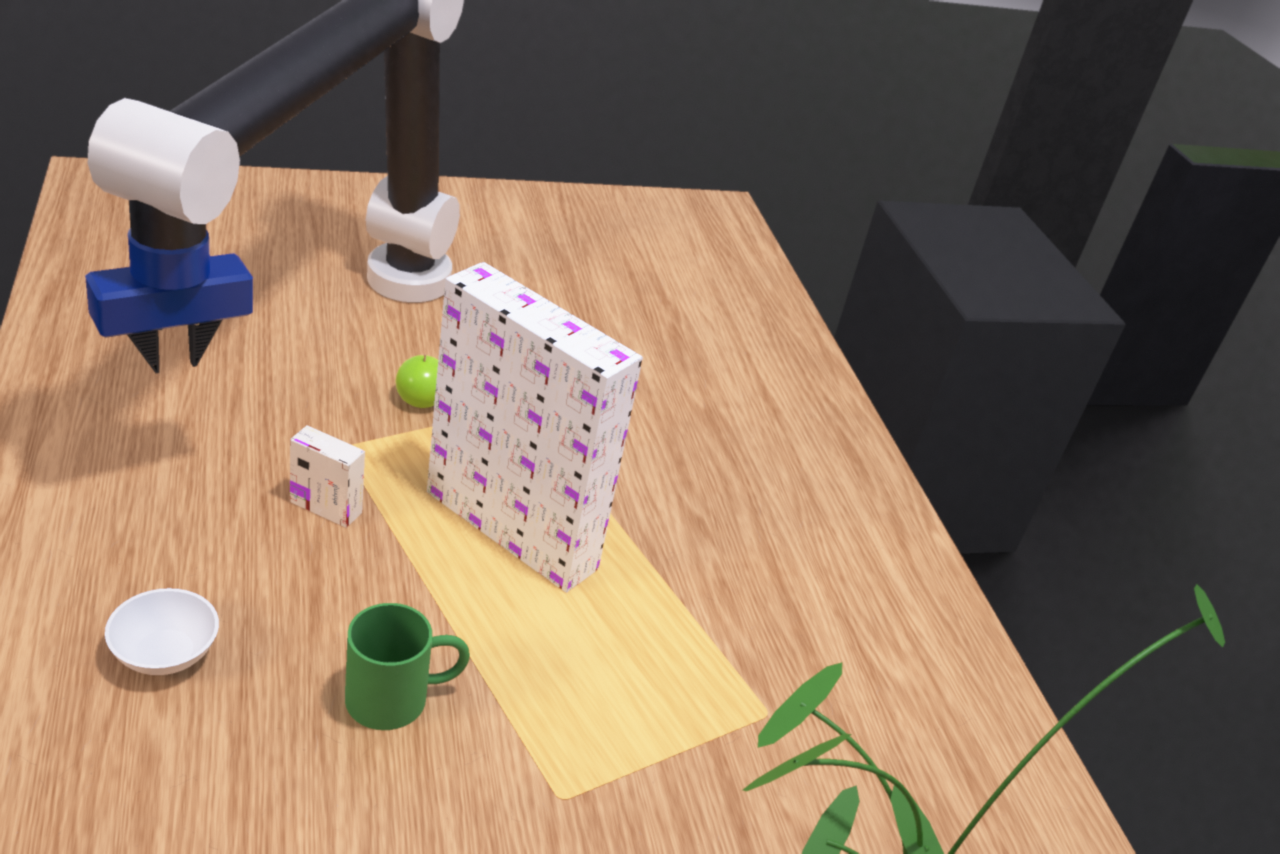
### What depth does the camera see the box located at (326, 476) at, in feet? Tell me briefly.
Close to 4.2 ft.

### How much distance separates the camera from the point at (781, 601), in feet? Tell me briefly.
Roughly 4.4 ft from the viewpoint.

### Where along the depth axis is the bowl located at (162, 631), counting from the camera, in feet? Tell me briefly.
3.8 ft.

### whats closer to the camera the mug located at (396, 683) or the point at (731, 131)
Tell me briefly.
Going with the mug located at (396, 683).

